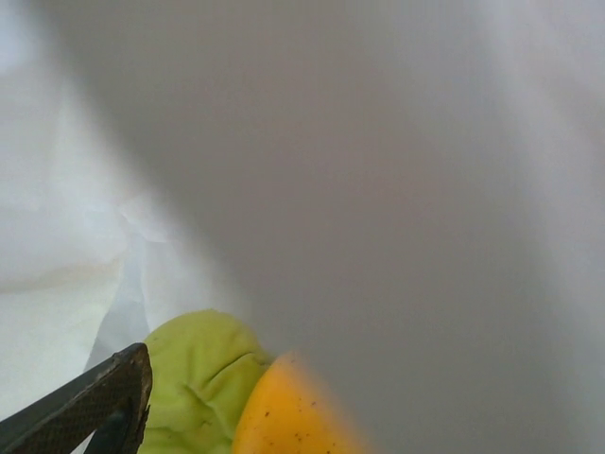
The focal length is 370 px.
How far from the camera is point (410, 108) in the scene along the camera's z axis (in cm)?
25.8

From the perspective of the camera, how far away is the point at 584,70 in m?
0.211

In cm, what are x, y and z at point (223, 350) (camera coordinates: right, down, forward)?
(-3.3, 5.0, 14.9)

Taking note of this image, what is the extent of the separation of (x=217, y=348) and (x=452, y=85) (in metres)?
0.227

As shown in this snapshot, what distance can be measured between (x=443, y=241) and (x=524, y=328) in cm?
5.5

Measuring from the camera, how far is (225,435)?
0.434 ft

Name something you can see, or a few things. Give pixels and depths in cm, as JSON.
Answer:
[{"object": "pear", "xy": [194, 378], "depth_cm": 13.9}]

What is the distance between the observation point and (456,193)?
20.2 cm

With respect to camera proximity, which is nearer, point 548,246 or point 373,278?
point 548,246

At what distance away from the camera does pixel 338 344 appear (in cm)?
18.1

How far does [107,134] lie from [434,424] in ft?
1.065

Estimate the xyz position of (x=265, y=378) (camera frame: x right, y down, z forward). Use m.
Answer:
(-0.015, 0.057, 0.139)

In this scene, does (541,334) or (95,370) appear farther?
(541,334)

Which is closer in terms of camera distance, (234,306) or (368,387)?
(368,387)

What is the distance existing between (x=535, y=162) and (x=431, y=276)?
0.083m

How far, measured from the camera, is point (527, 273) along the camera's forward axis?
162mm

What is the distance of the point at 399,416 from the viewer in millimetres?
152

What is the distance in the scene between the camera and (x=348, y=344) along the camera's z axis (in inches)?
7.04
